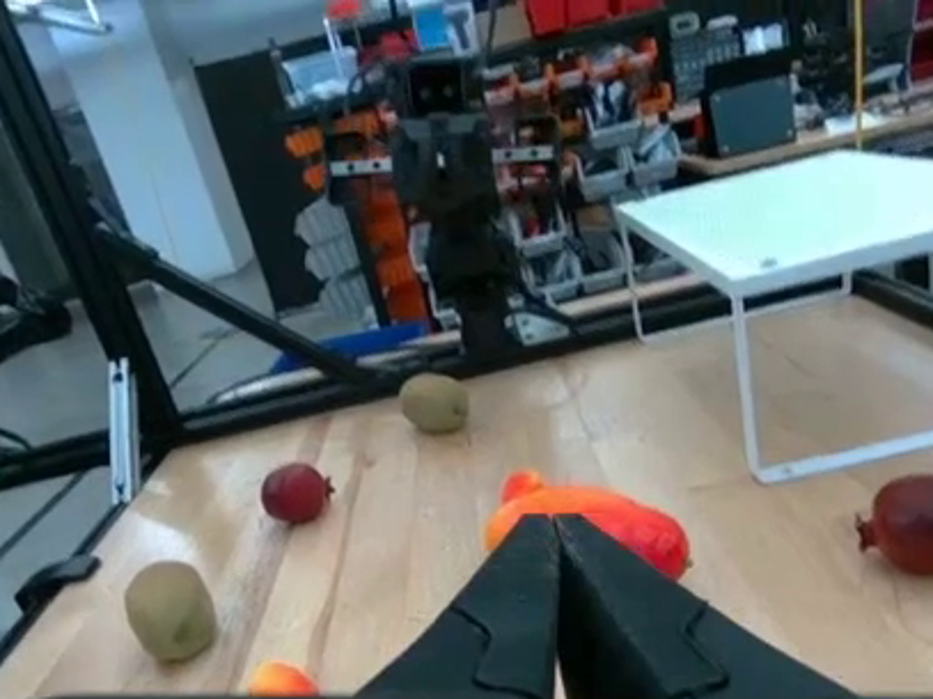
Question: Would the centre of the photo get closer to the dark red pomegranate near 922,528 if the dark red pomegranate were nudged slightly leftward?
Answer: Yes

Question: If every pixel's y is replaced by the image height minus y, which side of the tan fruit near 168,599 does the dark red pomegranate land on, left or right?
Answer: Right

